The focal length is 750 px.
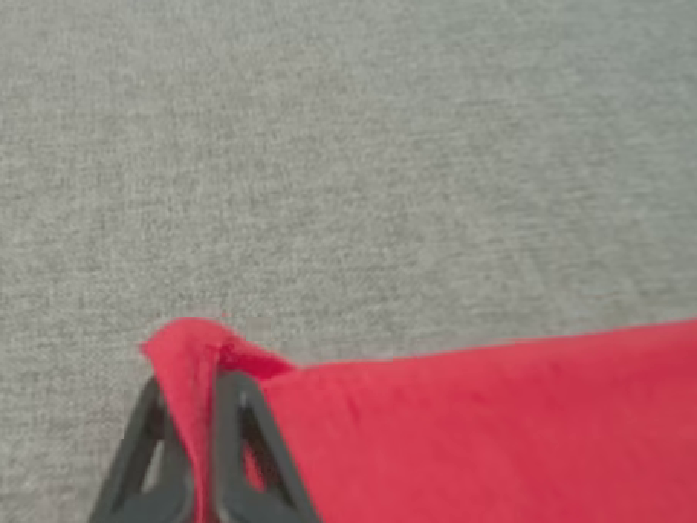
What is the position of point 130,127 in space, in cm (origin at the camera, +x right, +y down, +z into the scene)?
(-4.8, -3.0, 16.4)

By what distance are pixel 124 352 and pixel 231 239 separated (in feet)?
0.105

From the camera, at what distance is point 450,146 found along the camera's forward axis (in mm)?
166

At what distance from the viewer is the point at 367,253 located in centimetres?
14.2

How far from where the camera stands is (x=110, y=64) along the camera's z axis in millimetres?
183

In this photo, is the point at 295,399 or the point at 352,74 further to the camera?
the point at 352,74

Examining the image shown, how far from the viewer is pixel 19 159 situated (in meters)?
0.154

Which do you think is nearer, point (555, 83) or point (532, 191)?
point (532, 191)

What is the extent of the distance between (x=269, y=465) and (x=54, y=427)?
44 millimetres

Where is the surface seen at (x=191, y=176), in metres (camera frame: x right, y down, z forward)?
(-0.032, -0.018, 0.154)

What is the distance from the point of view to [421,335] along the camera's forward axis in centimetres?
13.0

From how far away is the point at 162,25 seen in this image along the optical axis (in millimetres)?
198

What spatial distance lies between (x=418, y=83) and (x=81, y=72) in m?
0.081

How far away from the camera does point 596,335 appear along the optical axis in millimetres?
132

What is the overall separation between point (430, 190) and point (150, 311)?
6.1cm

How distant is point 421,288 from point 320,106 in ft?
0.187

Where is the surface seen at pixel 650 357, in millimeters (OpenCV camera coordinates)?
(48, 16, 129)

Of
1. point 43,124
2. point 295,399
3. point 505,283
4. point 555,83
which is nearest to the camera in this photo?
point 295,399

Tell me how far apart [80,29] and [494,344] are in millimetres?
138

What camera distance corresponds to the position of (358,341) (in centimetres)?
12.8

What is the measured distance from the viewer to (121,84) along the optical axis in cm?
17.7

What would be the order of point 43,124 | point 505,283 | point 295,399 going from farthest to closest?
point 43,124
point 505,283
point 295,399

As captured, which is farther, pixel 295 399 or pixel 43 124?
pixel 43 124
